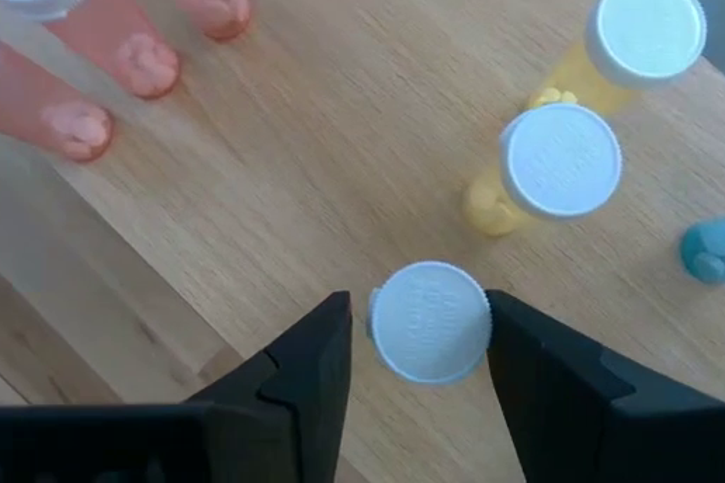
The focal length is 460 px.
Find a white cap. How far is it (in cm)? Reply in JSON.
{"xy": [430, 312], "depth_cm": 9.5}
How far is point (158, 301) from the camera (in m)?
0.300
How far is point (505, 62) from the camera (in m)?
0.172
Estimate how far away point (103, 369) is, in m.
0.294
